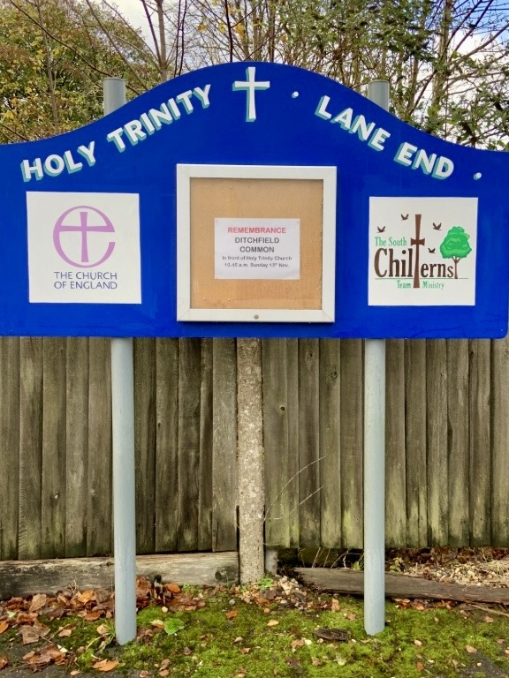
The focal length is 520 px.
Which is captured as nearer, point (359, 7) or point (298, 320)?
point (298, 320)

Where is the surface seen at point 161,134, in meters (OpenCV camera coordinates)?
(-0.50, -1.10, 2.80)

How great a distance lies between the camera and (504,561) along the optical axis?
362 centimetres

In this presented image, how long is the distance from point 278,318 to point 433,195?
1.09 meters

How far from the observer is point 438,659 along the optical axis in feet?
9.29

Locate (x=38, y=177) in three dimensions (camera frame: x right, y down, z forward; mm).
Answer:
(-1157, -868, 2795)

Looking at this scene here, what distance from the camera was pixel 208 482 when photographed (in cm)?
352

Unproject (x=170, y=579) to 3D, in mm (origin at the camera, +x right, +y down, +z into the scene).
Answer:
(-551, 1589, 3443)

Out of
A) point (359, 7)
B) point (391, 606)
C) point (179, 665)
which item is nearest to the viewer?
point (179, 665)

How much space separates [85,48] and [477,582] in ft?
25.4

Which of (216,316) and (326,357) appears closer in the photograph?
(216,316)

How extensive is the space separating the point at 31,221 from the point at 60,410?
1.28 m

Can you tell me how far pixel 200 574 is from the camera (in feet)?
11.3

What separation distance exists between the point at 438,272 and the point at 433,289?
0.10 m

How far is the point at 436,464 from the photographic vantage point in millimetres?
3619

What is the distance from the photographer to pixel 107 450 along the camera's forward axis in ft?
11.4

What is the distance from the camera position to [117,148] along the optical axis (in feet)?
9.19

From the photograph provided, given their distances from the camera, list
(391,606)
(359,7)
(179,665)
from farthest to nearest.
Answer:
(359,7) > (391,606) > (179,665)

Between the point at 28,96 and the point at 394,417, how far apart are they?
7234mm

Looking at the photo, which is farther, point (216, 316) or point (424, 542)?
point (424, 542)

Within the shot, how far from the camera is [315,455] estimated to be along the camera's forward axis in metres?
3.54

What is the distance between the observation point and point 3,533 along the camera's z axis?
11.2ft

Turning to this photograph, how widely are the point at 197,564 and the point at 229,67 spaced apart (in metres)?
3.02
